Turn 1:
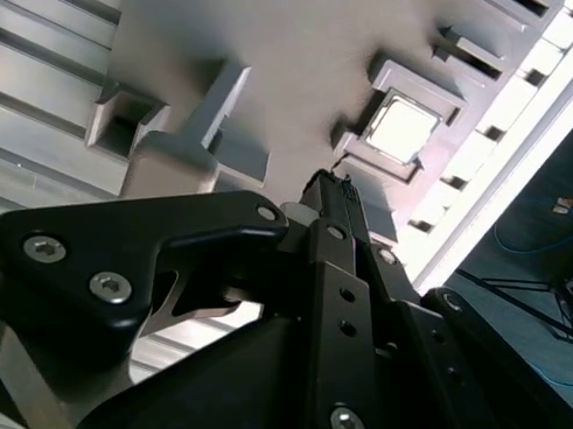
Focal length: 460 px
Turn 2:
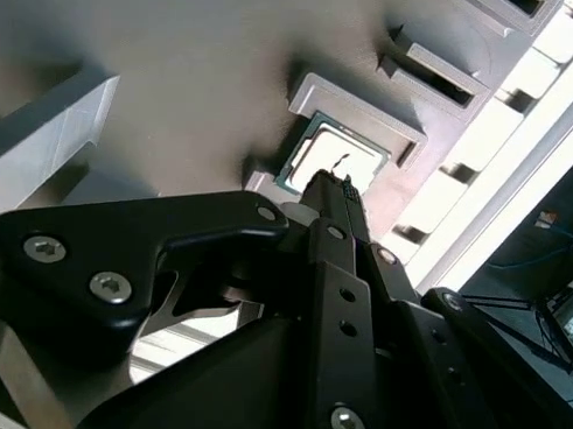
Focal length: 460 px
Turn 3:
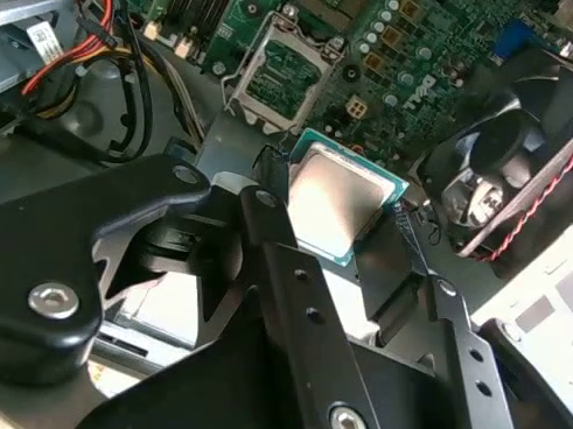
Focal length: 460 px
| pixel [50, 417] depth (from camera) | 60 mm |
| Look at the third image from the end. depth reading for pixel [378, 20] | 261 mm |
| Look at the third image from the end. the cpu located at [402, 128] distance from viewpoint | 278 mm |
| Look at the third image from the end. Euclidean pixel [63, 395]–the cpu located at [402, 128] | 247 mm |
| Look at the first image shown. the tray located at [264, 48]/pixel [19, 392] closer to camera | pixel [19, 392] |
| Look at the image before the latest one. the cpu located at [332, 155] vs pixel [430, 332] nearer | pixel [430, 332] |
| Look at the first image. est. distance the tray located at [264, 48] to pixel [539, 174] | 1194 mm |
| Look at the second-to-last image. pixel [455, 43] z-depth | 184 mm |
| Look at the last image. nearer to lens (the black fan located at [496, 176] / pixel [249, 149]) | the black fan located at [496, 176] |
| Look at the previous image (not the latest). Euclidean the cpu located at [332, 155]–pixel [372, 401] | 136 mm |
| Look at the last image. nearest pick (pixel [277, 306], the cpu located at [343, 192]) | pixel [277, 306] |
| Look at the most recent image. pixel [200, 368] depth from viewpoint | 68 mm |
